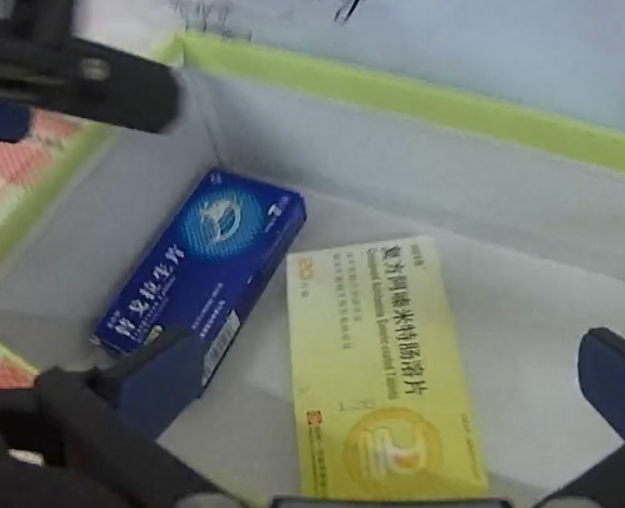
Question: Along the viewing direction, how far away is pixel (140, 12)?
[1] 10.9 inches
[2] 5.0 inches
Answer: 1

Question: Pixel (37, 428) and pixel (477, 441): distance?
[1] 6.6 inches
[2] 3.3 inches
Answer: 1

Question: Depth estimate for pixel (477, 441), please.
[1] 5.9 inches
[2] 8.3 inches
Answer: 2

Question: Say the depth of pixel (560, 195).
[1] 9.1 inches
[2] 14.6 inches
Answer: 1

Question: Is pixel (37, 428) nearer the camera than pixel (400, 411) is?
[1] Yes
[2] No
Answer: 1

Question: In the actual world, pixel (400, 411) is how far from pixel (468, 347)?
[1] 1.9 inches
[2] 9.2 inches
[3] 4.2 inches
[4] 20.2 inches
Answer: 1

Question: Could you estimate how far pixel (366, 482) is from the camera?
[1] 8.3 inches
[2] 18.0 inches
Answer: 1

